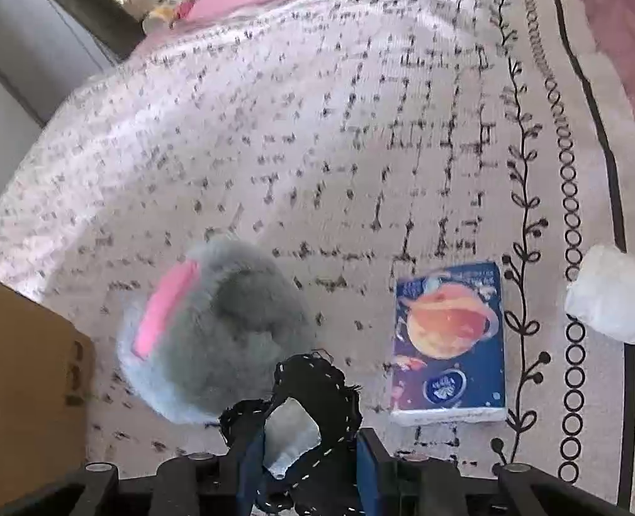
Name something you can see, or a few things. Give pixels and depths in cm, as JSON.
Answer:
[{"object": "bedspread", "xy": [360, 116], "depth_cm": 33.7}, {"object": "crumpled white tissue", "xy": [610, 302], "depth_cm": 17.8}, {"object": "dark blue tissue pack", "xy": [451, 343], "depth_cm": 19.5}]

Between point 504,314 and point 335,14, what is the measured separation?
1.272 feet

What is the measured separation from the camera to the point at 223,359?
0.19 meters

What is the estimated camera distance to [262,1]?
0.62m

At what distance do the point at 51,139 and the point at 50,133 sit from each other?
3.6cm

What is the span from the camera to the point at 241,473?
94mm

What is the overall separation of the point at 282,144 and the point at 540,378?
24.5 centimetres

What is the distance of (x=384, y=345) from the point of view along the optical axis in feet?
0.76

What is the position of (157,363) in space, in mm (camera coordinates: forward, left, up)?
(191, 69, -44)

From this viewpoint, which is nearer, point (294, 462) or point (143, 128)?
point (294, 462)

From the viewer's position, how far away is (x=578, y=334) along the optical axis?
0.20 metres

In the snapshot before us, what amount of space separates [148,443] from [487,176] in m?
0.25

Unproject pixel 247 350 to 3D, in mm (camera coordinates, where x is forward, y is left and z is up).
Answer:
(196, 30, -39)

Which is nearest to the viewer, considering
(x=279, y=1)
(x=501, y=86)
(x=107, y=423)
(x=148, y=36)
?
(x=107, y=423)

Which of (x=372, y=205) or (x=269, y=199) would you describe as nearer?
(x=372, y=205)

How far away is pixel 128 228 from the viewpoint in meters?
0.38

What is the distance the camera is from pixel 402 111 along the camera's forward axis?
0.33 m

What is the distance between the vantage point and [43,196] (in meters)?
0.52
